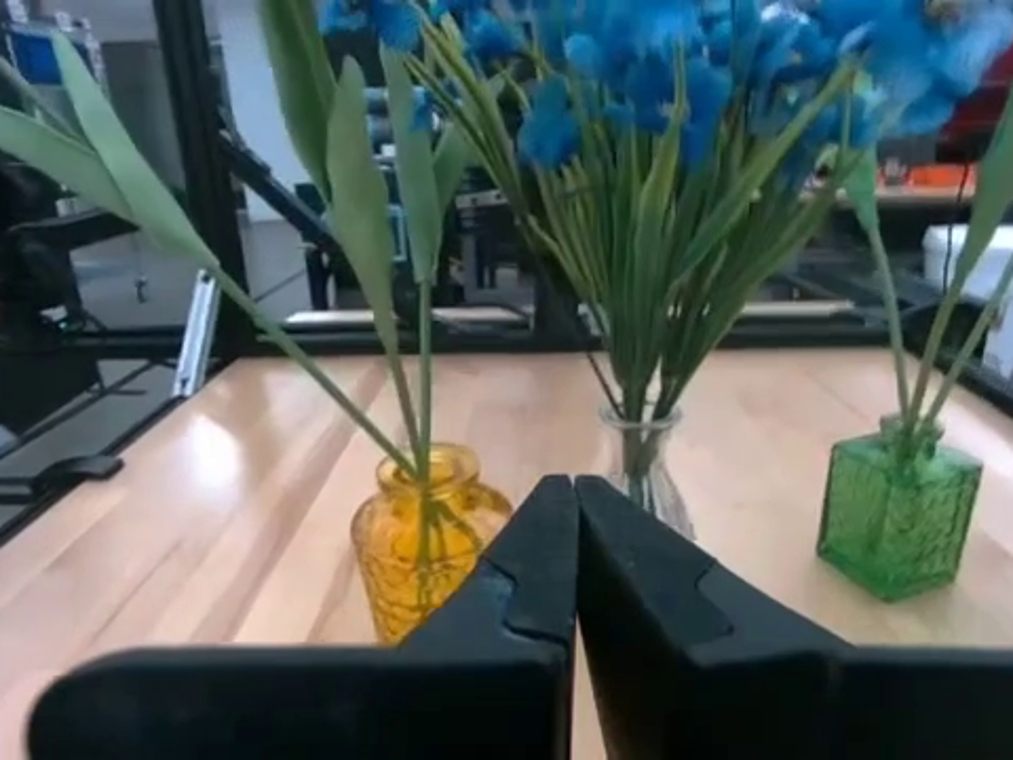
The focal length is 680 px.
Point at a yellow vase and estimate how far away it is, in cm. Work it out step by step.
Position in the image: (421, 537)
Edges: (363, 581), (478, 466)
Size in pixels = sqrt((478 - 363)**2 + (581 - 466)**2) = 163 px
Real size ~ 7.1 cm
Depth = focal length * real size / size in pixels = 680 * 7.1 / 163 = 29.6 cm
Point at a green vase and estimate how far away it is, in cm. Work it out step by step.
Position in the image: (900, 497)
Edges: (876, 596), (913, 433)
Size in pixels = sqrt((913 - 876)**2 + (596 - 433)**2) = 167 px
Real size ~ 8.7 cm
Depth = focal length * real size / size in pixels = 680 * 8.7 / 167 = 35.4 cm
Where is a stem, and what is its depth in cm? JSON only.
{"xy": [946, 387], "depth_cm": 33.6}
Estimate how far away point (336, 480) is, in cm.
49.3
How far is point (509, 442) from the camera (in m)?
0.544
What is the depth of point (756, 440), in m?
0.532
